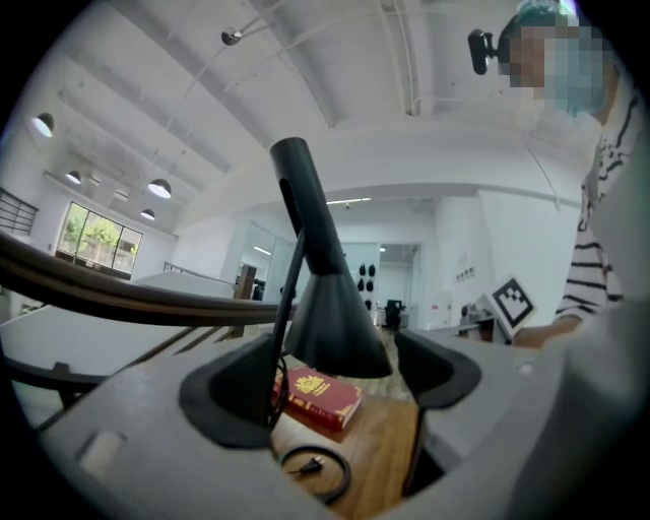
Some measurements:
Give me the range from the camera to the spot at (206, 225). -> Its depth is about 3221 millimetres.
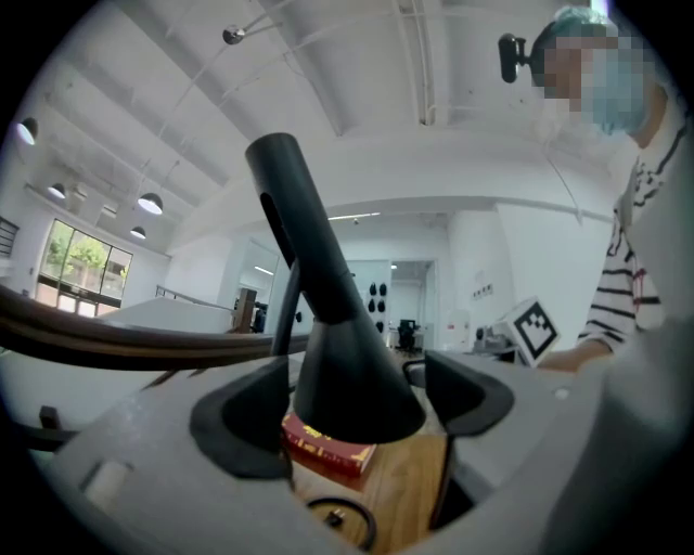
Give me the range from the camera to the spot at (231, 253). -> Its depth is about 2630 millimetres.
